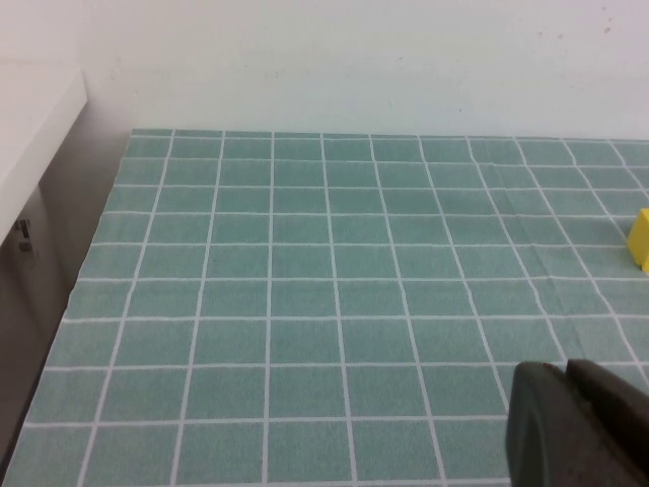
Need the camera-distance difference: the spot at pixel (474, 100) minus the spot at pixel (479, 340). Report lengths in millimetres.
210 millimetres
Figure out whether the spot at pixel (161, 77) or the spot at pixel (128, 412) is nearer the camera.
the spot at pixel (128, 412)
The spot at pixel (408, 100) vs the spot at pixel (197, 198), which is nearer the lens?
the spot at pixel (197, 198)
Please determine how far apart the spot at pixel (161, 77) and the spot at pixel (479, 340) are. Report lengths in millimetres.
391 millimetres
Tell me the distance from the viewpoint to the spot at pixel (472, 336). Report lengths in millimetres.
424 millimetres
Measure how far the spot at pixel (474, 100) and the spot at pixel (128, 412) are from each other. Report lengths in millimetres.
451 millimetres
